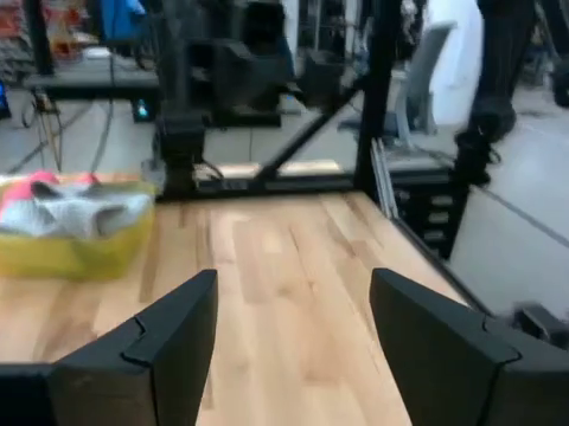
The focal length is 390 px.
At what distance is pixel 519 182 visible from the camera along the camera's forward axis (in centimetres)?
321.2

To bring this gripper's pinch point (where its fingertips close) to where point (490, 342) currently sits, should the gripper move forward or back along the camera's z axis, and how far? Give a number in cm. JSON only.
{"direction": "back", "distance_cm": 4.4}

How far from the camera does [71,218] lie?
0.457 metres

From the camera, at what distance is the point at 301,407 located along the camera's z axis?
347 millimetres

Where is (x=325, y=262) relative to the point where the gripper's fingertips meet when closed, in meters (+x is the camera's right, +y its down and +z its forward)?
(0.054, 0.051, 0.446)

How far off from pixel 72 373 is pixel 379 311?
0.079 metres

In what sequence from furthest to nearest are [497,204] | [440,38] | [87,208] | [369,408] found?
[497,204] > [440,38] > [87,208] > [369,408]

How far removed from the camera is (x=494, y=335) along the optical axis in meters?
0.069

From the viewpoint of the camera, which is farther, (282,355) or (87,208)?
(87,208)

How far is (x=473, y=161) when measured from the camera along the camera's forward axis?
31.90 inches

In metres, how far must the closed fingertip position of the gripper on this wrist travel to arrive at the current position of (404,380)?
0.037

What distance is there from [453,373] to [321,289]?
1.429ft

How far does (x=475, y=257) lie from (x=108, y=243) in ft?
7.255

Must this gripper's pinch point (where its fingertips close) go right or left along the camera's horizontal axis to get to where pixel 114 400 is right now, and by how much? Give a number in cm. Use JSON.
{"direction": "left", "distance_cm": 2.5}

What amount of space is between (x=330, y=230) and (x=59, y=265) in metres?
0.402

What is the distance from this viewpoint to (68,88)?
1057mm

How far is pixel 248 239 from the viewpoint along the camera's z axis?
23.79 inches

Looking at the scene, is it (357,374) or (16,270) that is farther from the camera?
(16,270)

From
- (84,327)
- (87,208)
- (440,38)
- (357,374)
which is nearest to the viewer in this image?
(357,374)

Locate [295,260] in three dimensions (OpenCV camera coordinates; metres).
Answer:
(0.015, 0.069, 0.556)

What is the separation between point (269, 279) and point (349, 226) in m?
0.201

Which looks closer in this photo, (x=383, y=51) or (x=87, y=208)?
(x=87, y=208)

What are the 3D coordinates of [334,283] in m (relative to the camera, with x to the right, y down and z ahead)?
(0.066, 0.094, 0.514)

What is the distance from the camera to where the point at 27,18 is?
3.305 ft

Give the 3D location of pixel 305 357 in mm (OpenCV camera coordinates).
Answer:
(21, 151, 398)

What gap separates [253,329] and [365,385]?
0.434ft

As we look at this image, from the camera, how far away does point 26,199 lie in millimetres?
497
